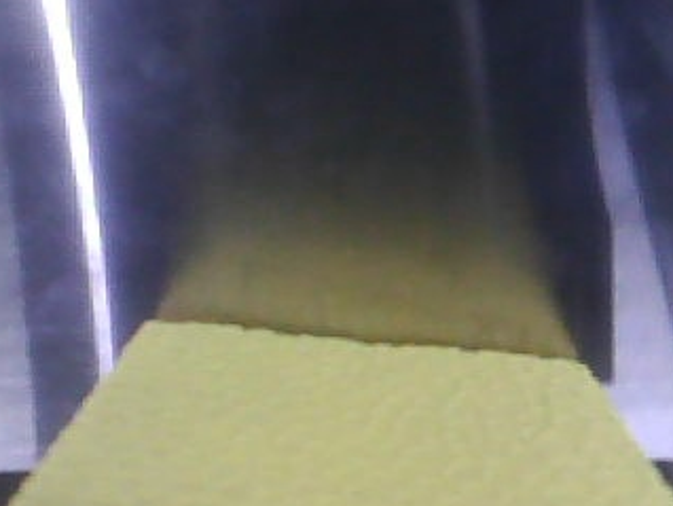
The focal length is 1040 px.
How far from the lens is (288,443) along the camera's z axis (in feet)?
0.301

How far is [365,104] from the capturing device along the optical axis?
128 mm

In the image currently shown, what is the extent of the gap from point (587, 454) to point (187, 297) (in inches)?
2.39

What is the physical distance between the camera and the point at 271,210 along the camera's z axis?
13.2cm

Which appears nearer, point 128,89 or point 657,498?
point 657,498

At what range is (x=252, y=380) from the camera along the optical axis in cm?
10.8

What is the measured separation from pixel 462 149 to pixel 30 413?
0.068m

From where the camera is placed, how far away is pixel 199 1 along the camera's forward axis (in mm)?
125

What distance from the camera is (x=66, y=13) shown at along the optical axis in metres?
0.127

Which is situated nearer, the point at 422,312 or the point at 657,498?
the point at 657,498

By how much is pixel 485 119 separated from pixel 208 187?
1.40 inches

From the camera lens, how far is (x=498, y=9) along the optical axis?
125 mm

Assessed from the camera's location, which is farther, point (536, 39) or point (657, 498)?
point (536, 39)

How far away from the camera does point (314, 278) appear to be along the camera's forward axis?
13.4 centimetres

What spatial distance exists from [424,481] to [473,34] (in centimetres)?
6.1

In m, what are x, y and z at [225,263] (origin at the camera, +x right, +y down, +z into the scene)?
(-0.014, 0.001, 0.134)

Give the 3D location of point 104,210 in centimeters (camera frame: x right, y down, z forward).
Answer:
(-2.9, -0.5, 13.3)

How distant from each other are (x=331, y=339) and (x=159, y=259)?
0.027 metres

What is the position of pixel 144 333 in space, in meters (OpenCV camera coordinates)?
(-0.023, 0.010, 0.124)

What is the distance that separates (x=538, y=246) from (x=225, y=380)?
1.82 inches

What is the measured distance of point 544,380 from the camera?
0.378ft
